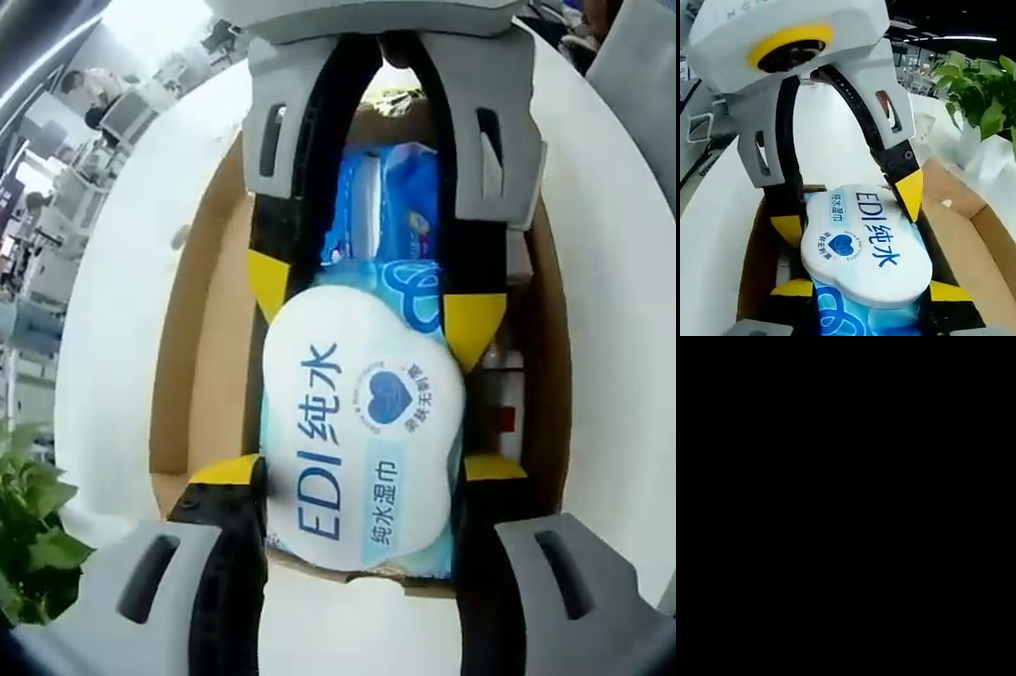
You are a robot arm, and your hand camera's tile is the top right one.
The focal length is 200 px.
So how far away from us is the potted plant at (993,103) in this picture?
283 mm
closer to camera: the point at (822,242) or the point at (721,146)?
the point at (822,242)
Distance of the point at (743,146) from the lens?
108 mm
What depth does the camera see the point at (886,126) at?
108 mm
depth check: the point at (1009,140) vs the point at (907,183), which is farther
the point at (1009,140)
